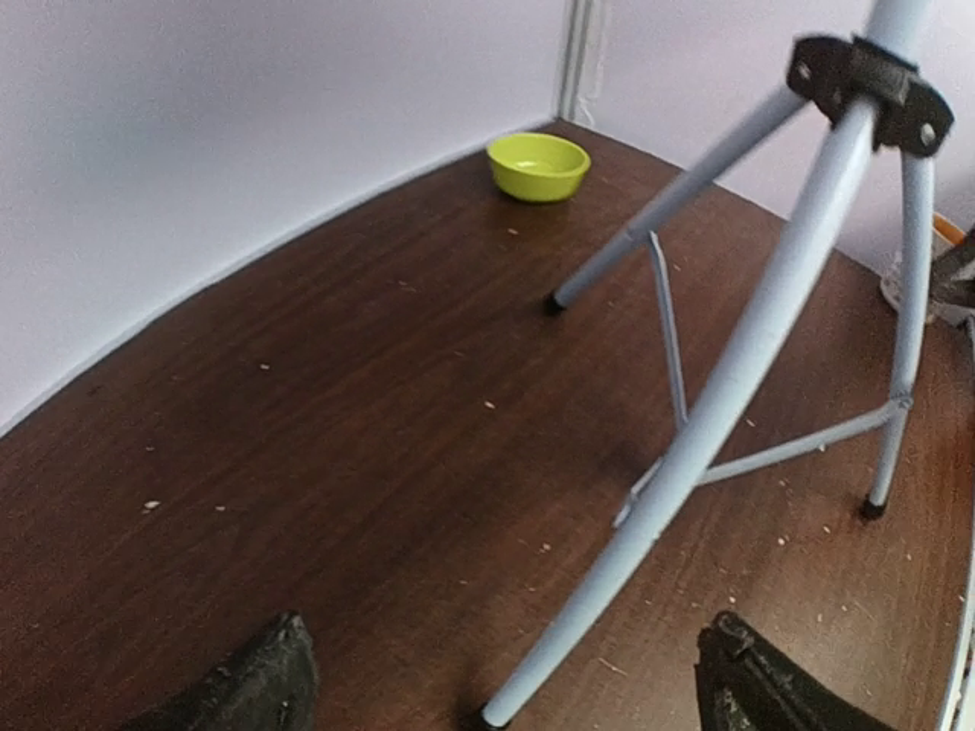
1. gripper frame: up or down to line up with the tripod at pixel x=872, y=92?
Up.
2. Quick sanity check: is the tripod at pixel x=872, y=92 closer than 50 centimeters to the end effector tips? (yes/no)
Yes.
